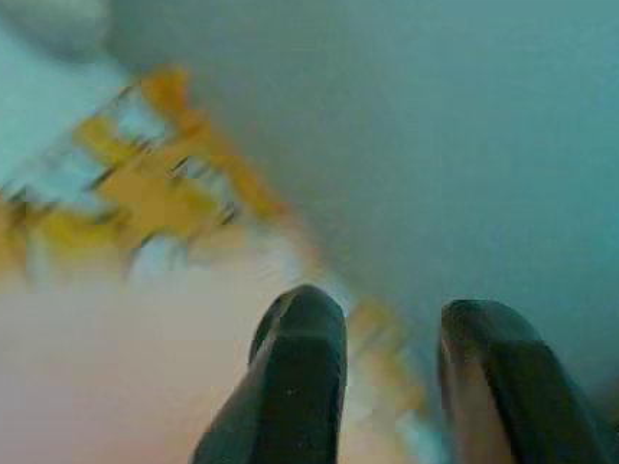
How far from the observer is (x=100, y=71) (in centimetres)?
104.1

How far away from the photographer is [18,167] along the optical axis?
2.263 ft

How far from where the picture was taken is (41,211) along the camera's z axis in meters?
0.657

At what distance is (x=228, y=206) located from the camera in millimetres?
1045

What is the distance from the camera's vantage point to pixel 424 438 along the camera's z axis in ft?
3.434

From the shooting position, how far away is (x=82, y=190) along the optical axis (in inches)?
29.57

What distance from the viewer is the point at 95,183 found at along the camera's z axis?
787mm

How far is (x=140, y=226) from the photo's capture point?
79.7cm
